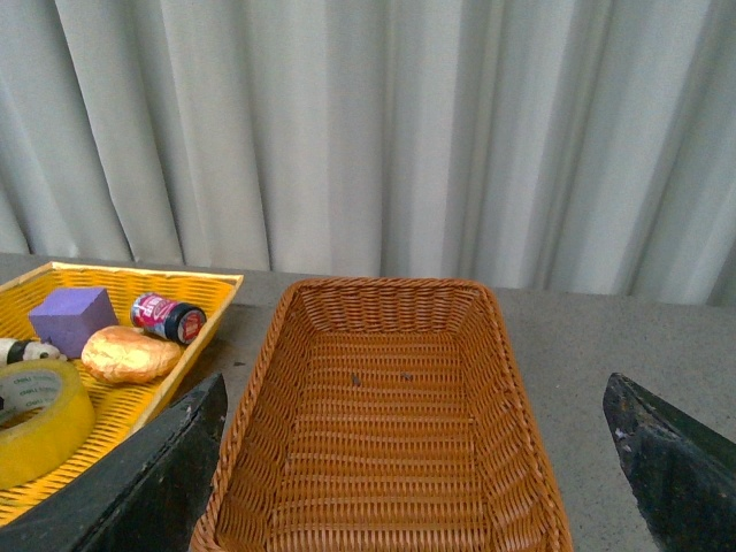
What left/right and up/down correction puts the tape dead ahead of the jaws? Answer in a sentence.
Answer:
The planar move that aligns the end effector with the tape is 27.9 centimeters to the left and 23.1 centimeters down.
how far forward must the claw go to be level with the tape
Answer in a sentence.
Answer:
Counting only the direction the gripper points, the tape is ahead of the jaw tips by 17.6 centimeters.
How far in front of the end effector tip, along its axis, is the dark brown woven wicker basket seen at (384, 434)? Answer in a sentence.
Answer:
The approach-axis offset between the TCP and the dark brown woven wicker basket is 21.2 centimeters.
